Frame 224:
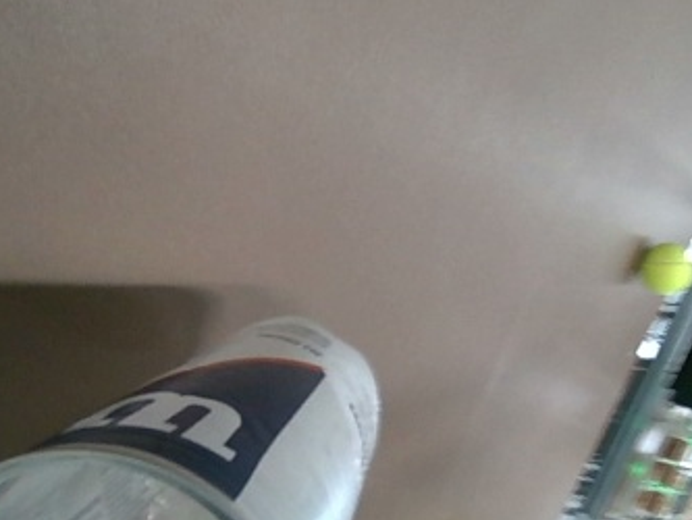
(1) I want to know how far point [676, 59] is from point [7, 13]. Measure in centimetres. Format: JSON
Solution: {"value_cm": 72.1}
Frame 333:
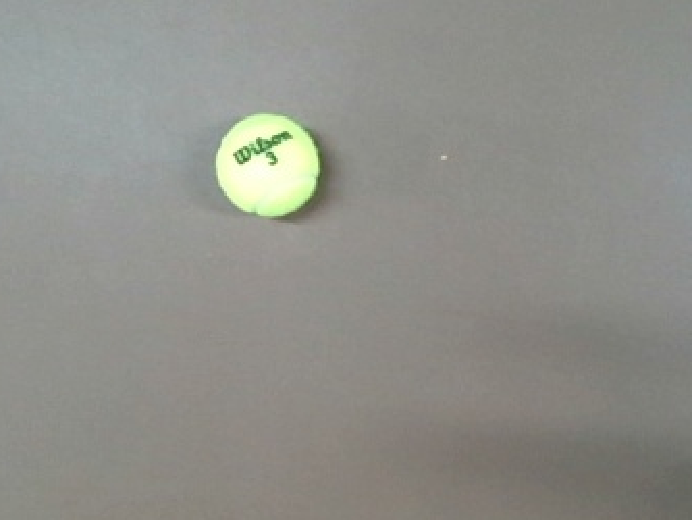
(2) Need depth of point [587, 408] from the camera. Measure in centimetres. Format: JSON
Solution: {"value_cm": 59.4}
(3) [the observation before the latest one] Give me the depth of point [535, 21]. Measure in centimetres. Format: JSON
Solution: {"value_cm": 49.4}
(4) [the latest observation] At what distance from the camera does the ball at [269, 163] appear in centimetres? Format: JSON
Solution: {"value_cm": 52.6}
